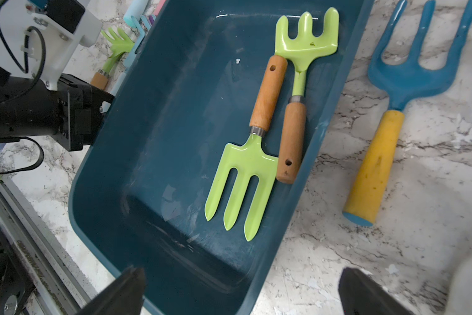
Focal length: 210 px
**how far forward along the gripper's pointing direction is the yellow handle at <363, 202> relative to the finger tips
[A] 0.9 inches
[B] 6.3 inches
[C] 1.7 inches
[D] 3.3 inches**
D

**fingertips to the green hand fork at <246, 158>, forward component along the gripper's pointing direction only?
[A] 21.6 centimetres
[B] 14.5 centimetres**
B

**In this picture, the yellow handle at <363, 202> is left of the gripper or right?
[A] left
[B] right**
B

